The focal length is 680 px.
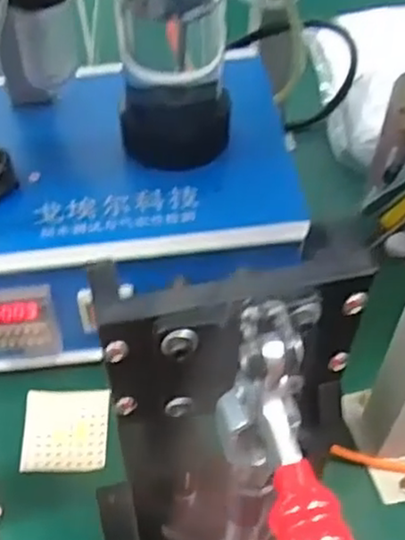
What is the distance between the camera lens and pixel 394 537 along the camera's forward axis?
1.330 ft

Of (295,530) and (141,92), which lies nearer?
(295,530)

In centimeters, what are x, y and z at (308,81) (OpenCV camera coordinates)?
(9.2, -16.2, 66.2)

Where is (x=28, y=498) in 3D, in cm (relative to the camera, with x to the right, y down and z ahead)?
(-11.0, 14.3, 40.7)

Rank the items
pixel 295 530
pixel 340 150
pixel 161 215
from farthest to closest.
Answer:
pixel 340 150
pixel 161 215
pixel 295 530

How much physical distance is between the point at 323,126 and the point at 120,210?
0.913 ft

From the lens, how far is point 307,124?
2.090ft

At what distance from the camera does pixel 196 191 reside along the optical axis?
43.1 centimetres

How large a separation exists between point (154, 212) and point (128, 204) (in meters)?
0.02

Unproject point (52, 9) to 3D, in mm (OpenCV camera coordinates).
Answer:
(-86, -144, 417)

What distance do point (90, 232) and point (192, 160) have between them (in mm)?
83

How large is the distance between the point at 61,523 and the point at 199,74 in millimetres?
280

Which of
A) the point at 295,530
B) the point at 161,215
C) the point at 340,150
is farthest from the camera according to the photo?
the point at 340,150

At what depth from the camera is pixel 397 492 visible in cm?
40.7

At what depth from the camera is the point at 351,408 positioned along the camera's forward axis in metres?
0.44

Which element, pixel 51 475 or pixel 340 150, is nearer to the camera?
pixel 51 475

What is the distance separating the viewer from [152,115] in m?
0.43

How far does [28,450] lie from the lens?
42.3 centimetres

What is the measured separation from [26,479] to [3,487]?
0.051 feet

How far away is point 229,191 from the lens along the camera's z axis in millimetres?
430

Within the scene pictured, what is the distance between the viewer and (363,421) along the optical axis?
1.397 ft

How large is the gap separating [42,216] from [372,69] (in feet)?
1.11

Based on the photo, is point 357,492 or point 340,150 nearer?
point 357,492
